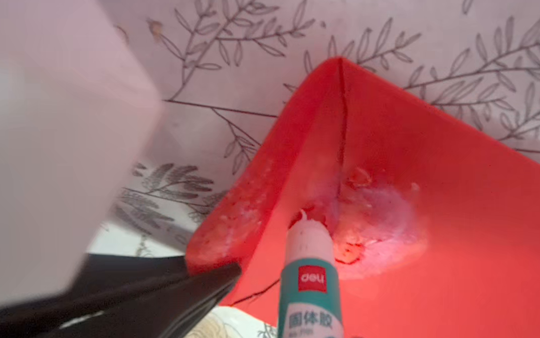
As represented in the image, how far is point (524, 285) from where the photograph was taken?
4.80 inches

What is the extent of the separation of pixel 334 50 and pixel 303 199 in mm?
49

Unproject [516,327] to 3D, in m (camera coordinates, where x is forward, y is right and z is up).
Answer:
(0.132, 0.105, -0.063)

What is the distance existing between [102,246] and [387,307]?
0.120 meters

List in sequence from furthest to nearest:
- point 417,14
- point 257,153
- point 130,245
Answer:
1. point 130,245
2. point 257,153
3. point 417,14

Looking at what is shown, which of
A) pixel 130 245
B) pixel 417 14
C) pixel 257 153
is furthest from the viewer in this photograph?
pixel 130 245

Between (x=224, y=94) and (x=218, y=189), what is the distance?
34mm

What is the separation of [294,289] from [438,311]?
0.080 m

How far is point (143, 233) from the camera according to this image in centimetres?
14.1

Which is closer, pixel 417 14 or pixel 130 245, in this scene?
pixel 417 14

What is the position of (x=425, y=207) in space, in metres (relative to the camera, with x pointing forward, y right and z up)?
(0.115, 0.056, -0.013)

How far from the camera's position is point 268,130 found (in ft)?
0.375

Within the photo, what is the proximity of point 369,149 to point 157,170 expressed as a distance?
7.5 cm

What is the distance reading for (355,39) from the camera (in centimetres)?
9.8

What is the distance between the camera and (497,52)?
0.308ft

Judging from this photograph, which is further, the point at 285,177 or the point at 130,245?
the point at 130,245

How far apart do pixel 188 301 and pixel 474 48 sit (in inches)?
4.45

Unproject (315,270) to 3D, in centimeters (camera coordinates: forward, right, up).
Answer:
(9.5, 1.3, -2.7)

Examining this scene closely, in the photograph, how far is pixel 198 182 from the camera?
12.7 centimetres

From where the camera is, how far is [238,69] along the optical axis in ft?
0.348

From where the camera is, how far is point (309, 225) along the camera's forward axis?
0.368 feet

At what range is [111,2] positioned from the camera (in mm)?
102

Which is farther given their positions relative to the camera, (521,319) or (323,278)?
(521,319)
